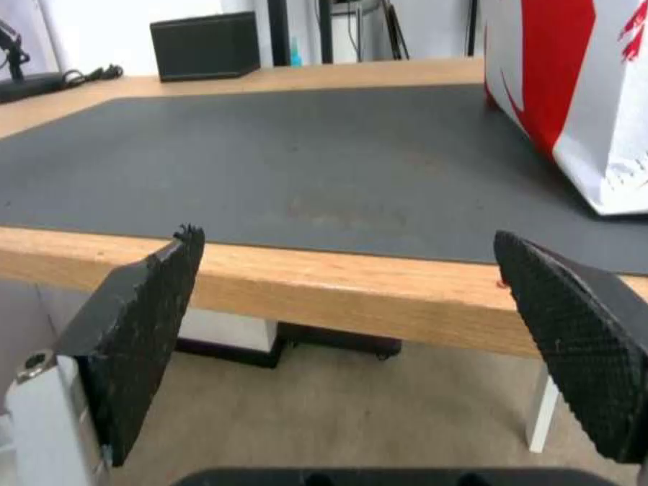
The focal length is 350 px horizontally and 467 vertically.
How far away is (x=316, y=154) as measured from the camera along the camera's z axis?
0.369 meters

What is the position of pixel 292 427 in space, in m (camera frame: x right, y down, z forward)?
(-0.099, 0.430, 1.091)

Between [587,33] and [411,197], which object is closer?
[587,33]

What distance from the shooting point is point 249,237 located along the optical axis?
0.256 meters

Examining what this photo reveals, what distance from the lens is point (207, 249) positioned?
0.820 feet

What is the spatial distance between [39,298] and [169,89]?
3.401 ft

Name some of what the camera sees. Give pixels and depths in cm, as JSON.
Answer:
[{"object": "black box", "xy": [205, 45], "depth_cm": 73.8}]

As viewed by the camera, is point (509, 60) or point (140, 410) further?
point (509, 60)

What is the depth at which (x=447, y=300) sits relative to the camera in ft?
0.627

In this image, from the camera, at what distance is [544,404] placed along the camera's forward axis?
3.144 feet

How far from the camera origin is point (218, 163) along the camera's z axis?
1.241 feet

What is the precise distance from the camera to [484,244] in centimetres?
22.1

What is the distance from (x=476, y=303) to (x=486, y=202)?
0.093 metres

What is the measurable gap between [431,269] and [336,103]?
351 millimetres

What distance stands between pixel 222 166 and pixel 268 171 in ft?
0.194

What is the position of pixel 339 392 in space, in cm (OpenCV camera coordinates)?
(5.2, 37.4, 117.4)

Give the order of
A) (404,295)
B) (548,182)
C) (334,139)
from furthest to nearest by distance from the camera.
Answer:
(334,139) > (548,182) > (404,295)

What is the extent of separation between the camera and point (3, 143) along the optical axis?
0.518 meters
